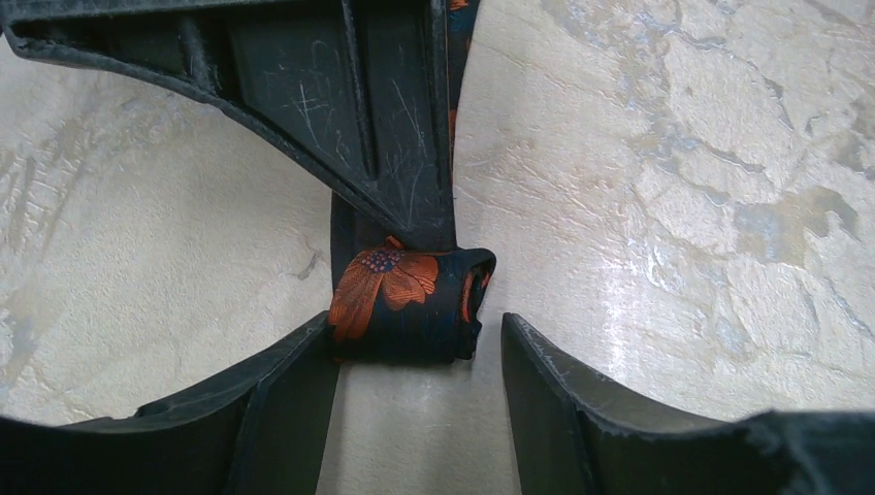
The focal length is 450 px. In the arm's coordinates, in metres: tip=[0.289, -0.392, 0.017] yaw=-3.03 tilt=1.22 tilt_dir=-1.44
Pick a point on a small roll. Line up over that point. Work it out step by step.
Small roll: at (409, 294)
Where the gripper would land: (421, 322)
Gap right in the image: about -0.002 m
Gap up in the image: about 0.003 m
Image right, in the arm's axes = (cos(yaw), sin(yaw)) = (cos(-3.03), sin(-3.03)) = (-0.994, -0.111)
Image up, in the arm's axes = (-sin(yaw), cos(yaw)) = (0.111, -0.994)
Move = gap right * image right + gap up * image up = -0.002 * (-0.994, -0.111) + 0.003 * (0.111, -0.994) = (0.002, -0.003) m
Goal = tip + move = (0.289, -0.392) + (0.002, -0.003) = (0.291, -0.395) m
Distance to move = sqrt(0.002^2 + (-0.003)^2) = 0.004 m
Lined up to begin with (within 0.02 m)? 0.004 < 0.02, so yes
